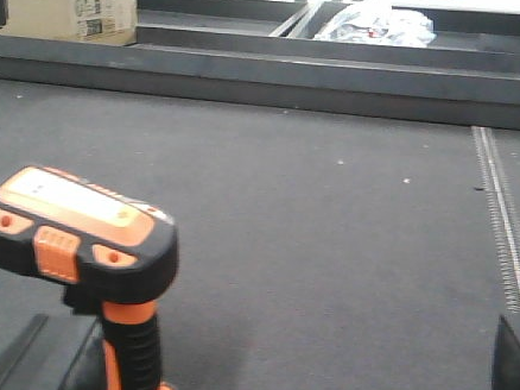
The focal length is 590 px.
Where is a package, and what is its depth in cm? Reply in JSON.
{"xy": [371, 21], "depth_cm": 157.0}
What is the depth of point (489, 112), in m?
0.888
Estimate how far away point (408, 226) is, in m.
0.648
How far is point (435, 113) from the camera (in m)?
0.905
